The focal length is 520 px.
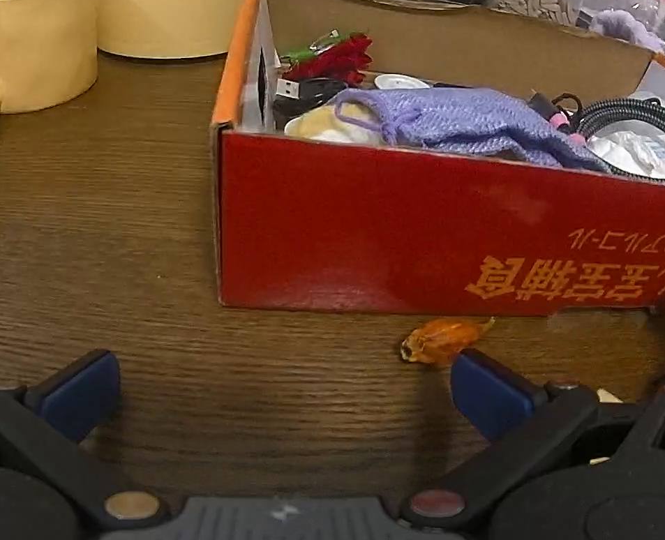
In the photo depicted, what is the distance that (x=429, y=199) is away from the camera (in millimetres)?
153

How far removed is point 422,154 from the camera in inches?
5.58

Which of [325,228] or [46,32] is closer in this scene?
[325,228]

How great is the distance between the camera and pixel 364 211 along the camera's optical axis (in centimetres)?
15.5

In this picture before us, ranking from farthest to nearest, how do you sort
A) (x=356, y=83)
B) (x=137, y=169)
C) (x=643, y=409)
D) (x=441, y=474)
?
(x=356, y=83) → (x=137, y=169) → (x=441, y=474) → (x=643, y=409)

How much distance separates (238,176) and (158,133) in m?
0.15

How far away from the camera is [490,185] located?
15.0 cm

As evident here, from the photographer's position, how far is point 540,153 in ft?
0.55

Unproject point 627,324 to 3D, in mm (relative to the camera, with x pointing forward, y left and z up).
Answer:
(206, -133, -26)

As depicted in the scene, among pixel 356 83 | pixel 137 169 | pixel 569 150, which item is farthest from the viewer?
pixel 356 83

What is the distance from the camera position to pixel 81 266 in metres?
0.19

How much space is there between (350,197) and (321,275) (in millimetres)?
34

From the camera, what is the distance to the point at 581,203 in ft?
0.52

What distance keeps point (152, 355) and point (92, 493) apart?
0.354ft

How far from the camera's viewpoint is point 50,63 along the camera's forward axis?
0.26 m

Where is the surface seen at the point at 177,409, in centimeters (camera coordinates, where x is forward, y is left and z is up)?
(15.2, 4.7, -4.4)

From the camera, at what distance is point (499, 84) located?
36.5 centimetres

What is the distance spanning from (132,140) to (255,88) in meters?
0.10

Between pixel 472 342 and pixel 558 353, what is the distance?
0.132 ft

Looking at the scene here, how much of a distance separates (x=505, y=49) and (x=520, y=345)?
0.25 metres

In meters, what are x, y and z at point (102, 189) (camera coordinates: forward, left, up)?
(0.229, 0.109, 0.037)

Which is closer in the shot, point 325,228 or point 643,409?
point 643,409

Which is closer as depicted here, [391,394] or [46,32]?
[391,394]
